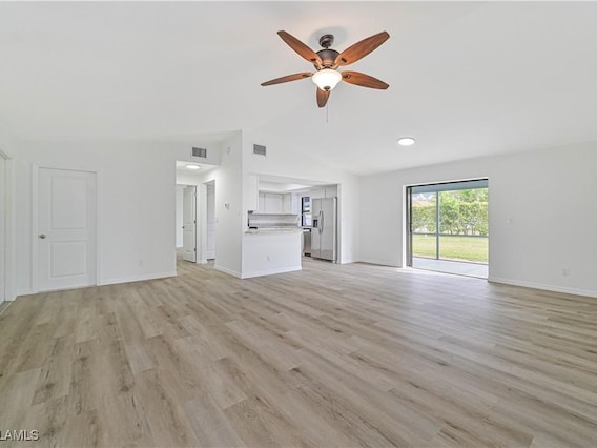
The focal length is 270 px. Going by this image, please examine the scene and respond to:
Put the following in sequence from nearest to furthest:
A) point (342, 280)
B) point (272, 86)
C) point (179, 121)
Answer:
point (272, 86), point (179, 121), point (342, 280)

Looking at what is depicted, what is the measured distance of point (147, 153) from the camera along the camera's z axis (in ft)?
17.0

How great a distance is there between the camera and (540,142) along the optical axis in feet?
14.1

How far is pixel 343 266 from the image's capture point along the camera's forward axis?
6.77 meters

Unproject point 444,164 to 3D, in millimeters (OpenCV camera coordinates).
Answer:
(3153, -1285, 5749)

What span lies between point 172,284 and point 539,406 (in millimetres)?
4912

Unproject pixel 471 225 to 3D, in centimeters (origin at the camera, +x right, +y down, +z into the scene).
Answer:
(511, 5, 783)

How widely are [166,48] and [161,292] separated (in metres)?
3.39

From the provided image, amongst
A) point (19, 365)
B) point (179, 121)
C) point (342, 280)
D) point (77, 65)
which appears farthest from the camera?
point (342, 280)

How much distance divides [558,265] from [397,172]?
138 inches

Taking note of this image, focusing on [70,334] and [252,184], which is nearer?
[70,334]

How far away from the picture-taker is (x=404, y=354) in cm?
231

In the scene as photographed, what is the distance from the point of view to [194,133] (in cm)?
504

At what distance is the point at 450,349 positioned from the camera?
241cm

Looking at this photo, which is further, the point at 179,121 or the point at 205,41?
the point at 179,121

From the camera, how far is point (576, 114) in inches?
136

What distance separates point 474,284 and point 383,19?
14.9ft

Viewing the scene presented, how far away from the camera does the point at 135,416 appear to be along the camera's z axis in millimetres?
1590

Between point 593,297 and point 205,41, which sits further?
point 593,297

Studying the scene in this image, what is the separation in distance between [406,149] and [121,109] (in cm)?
478

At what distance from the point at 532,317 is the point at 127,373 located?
13.9 feet

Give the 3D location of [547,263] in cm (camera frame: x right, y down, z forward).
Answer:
(417, 66, 443)

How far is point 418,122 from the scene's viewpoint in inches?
164
